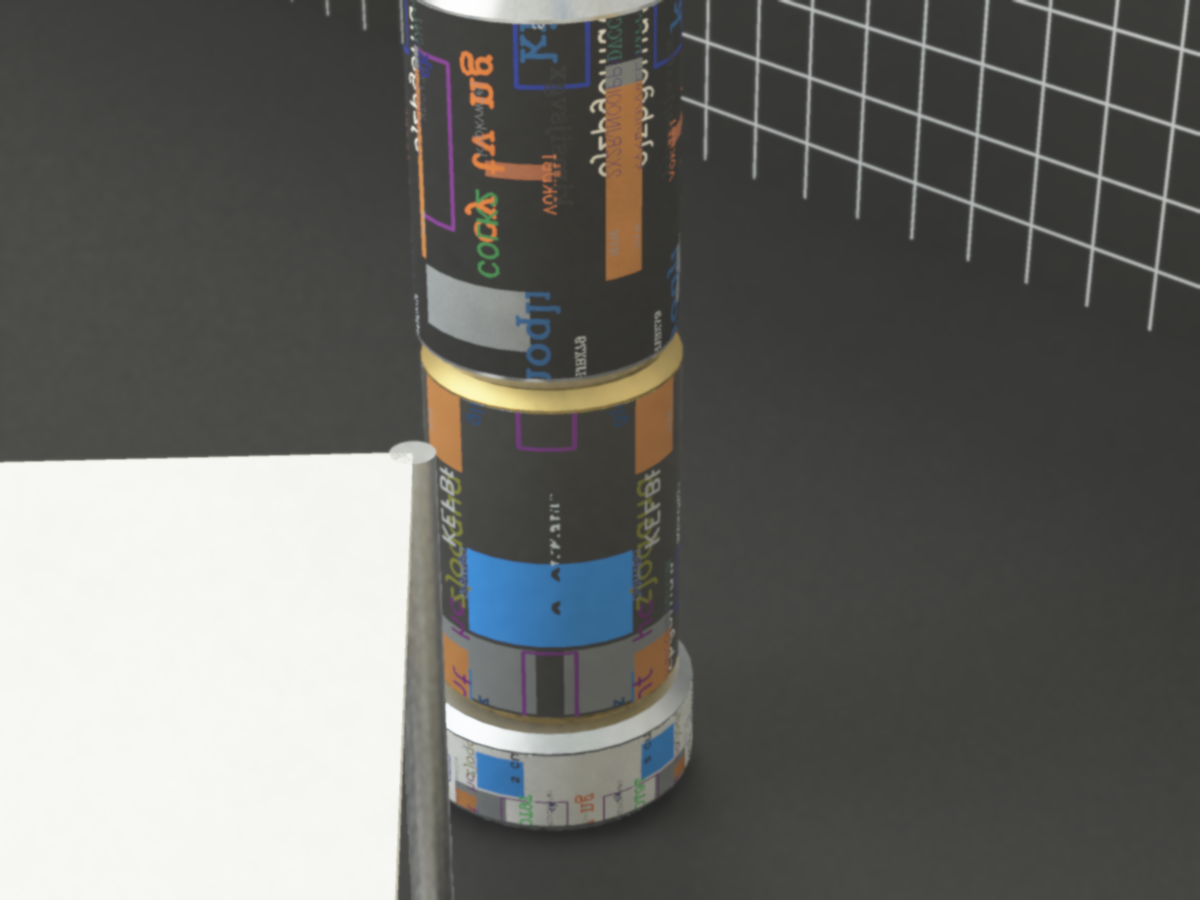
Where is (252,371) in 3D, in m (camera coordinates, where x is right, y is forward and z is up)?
(-0.139, 1.010, 0.031)

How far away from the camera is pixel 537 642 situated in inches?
28.35

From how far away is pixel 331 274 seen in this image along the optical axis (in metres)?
1.088

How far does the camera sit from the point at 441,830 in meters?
0.594

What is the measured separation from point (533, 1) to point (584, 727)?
22.0 cm

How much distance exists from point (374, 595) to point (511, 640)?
0.226m

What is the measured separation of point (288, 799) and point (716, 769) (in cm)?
35.1

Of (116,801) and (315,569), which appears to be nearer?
(116,801)

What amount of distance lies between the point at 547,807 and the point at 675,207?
7.22 inches

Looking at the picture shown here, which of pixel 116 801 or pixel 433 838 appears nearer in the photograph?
pixel 116 801

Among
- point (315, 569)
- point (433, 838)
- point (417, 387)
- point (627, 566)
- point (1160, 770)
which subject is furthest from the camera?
point (417, 387)

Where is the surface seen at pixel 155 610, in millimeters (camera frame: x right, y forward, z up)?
(-87, 494, -31)

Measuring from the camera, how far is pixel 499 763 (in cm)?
73.7

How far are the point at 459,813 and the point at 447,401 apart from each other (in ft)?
0.450

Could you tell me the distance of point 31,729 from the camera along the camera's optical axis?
45.9 centimetres

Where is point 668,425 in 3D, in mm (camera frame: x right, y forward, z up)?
(19, 708, 7)

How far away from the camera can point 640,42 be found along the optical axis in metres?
0.644

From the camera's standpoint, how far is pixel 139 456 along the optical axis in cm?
95.0

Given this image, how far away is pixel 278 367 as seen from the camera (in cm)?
101.3

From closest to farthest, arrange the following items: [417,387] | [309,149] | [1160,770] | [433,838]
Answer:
[433,838]
[1160,770]
[417,387]
[309,149]

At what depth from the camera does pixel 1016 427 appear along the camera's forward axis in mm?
967

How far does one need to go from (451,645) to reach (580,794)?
5.8 centimetres
